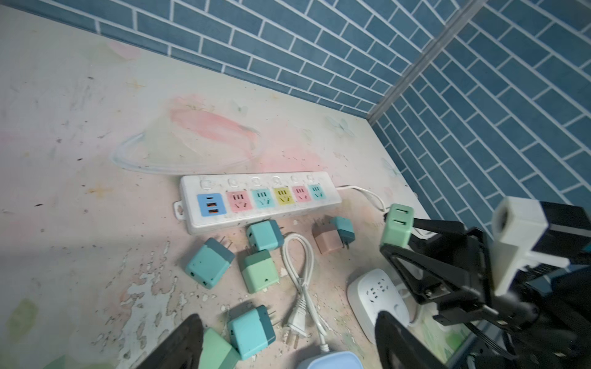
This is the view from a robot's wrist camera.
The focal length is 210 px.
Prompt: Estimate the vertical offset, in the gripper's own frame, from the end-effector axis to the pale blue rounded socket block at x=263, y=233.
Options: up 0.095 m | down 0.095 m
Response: down 0.095 m

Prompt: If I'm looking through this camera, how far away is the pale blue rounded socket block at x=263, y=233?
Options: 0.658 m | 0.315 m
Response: 0.315 m

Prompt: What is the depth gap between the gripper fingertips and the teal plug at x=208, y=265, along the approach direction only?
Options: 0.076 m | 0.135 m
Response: 0.135 m

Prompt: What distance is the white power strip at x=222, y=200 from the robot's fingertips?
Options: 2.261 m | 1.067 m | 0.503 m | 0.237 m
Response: 0.237 m

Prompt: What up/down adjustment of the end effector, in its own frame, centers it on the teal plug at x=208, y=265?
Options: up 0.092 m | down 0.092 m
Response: down 0.092 m

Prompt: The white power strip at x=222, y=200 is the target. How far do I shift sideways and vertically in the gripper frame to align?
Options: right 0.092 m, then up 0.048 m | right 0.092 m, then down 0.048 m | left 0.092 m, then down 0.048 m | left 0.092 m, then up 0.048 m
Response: left 0.092 m, then down 0.048 m

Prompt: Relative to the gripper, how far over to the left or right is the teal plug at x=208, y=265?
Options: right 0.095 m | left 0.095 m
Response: left 0.095 m

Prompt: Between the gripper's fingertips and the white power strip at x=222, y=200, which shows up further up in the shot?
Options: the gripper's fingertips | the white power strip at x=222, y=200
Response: the white power strip at x=222, y=200

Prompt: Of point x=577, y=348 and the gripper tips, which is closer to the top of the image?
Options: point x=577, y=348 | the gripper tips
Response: the gripper tips

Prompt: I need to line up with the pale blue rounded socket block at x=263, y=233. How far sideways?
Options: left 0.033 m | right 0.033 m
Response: left 0.033 m

